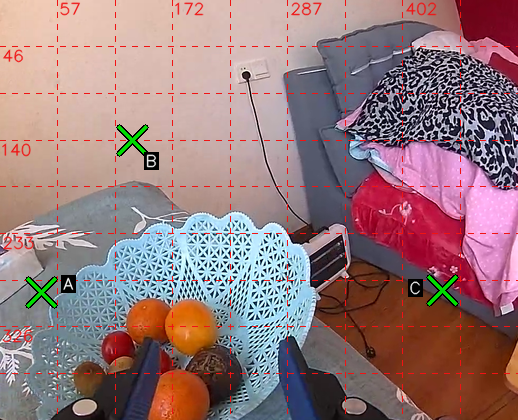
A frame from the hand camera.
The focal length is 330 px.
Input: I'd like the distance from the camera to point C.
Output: 111.9 centimetres, roughly.
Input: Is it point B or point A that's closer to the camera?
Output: point A
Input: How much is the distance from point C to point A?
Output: Looks like 129.3 centimetres.
